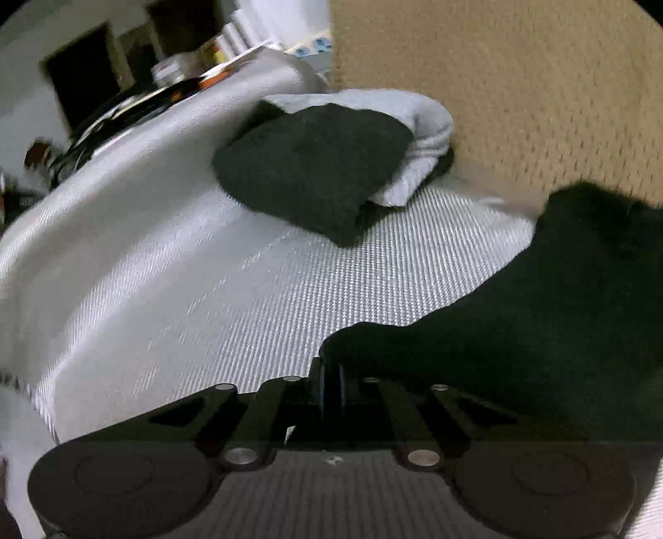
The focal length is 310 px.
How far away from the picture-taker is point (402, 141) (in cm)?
25.6

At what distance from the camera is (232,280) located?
31.9cm

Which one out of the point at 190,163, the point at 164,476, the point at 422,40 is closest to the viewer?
the point at 164,476

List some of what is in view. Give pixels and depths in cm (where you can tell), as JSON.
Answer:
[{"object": "tan textured panel", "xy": [518, 83], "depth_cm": 19.3}, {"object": "folded pale grey cloth", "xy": [427, 129], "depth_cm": 25.9}, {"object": "folded black cloth", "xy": [315, 170], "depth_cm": 27.0}, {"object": "black garment", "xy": [539, 324]}]

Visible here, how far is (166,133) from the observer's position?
1.026ft

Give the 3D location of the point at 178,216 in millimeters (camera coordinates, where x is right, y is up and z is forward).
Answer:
(-204, 110, 379)

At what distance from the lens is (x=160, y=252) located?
0.378m

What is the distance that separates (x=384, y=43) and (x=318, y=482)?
16.32 inches

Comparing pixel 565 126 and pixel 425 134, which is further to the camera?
pixel 425 134

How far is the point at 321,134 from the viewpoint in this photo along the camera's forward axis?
276mm

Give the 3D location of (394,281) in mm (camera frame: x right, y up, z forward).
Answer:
(54, 13, 256)

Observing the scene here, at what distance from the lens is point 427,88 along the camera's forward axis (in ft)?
0.918

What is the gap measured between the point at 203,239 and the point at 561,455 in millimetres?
422

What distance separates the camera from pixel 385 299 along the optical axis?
246 millimetres

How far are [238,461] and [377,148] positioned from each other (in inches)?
10.49

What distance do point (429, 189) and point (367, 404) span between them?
0.969ft

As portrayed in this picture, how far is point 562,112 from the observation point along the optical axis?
174 millimetres

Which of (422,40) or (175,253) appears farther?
(175,253)
